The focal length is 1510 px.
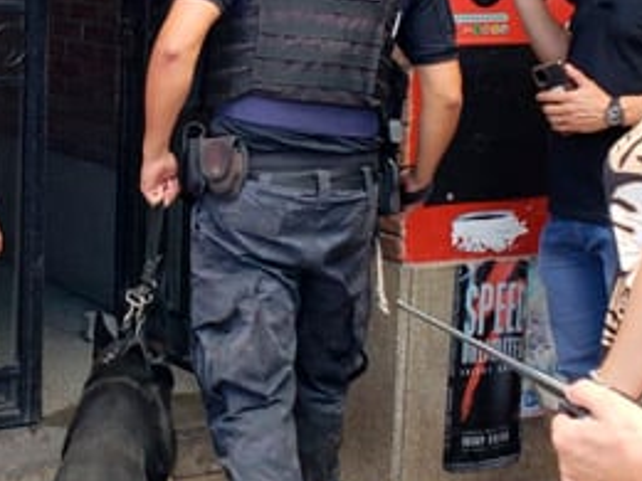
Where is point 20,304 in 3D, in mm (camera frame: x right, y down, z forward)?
(-1007, 216, 4996)

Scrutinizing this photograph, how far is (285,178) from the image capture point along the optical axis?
13.4ft

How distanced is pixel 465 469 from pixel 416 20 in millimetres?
1683

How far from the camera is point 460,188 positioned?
4.97 m

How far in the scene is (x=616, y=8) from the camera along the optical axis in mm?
4312

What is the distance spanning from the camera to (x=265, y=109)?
4.09m

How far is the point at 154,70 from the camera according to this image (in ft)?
13.3

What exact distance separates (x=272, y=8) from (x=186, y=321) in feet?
6.91

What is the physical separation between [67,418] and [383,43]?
2.00m

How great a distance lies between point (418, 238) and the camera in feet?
16.1

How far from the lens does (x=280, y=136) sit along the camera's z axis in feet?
13.4

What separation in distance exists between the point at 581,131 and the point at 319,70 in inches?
31.3

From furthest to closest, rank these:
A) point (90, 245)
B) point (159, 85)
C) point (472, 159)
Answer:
point (90, 245), point (472, 159), point (159, 85)

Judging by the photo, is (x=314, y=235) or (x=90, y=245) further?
(x=90, y=245)

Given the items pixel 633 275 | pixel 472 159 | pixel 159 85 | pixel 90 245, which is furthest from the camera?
pixel 90 245

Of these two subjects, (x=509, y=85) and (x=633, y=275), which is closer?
(x=633, y=275)

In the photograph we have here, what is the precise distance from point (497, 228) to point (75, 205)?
9.18 ft

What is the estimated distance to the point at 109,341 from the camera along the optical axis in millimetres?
4175

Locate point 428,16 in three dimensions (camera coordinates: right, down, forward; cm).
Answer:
(30, -63, 431)

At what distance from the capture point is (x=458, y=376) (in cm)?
514

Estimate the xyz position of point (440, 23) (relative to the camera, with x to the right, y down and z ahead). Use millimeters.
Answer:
(335, -616, 4339)

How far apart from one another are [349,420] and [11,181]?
4.64 feet
